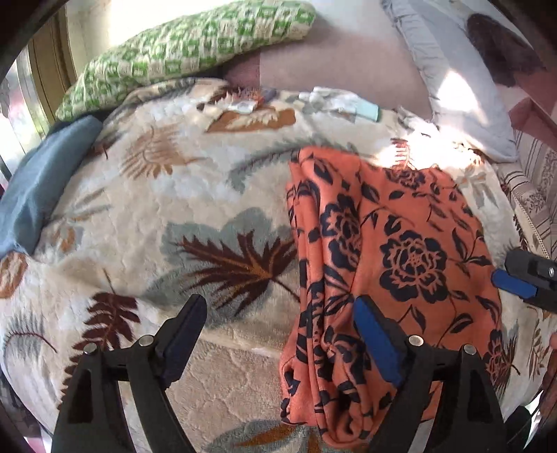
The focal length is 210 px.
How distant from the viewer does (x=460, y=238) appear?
166mm

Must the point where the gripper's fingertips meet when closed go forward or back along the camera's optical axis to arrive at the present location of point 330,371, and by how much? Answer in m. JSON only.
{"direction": "back", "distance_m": 0.026}

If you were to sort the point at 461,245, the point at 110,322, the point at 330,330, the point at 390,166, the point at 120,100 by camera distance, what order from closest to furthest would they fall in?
the point at 330,330 → the point at 110,322 → the point at 461,245 → the point at 390,166 → the point at 120,100

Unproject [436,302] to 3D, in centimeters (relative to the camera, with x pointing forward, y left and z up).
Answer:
(13.0, -12.5, -5.0)

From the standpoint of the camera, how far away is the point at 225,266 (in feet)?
0.621

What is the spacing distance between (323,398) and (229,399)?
3.03 inches

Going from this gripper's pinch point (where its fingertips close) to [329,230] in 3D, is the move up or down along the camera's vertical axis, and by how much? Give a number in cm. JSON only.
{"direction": "up", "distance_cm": 4.1}

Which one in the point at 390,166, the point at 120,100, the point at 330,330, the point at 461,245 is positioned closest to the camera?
the point at 330,330

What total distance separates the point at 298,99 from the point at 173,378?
481mm

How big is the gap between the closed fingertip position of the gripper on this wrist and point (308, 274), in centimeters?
2.7

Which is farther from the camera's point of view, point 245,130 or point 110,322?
point 245,130

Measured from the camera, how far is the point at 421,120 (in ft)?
1.166

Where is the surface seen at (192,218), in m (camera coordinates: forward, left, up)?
(0.215, 0.091, 0.022)

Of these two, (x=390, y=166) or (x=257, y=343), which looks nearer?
(x=257, y=343)

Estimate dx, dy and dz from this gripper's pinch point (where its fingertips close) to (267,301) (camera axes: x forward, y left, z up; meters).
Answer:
(0.044, 0.008, -0.017)

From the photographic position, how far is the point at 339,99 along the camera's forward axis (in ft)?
1.233

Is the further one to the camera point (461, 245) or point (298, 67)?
point (298, 67)

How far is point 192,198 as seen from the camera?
0.230m

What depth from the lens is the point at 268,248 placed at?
20.3 centimetres

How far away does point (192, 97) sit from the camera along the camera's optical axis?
14.46 inches

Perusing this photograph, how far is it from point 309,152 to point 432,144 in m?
0.393

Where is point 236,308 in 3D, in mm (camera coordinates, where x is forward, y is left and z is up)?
(168, 34, -57)

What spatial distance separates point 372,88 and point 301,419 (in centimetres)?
58.8

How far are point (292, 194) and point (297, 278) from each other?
0.083 m

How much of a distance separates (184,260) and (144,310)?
0.062m

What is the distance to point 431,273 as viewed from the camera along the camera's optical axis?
0.143m

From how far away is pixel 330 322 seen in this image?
4.72 inches
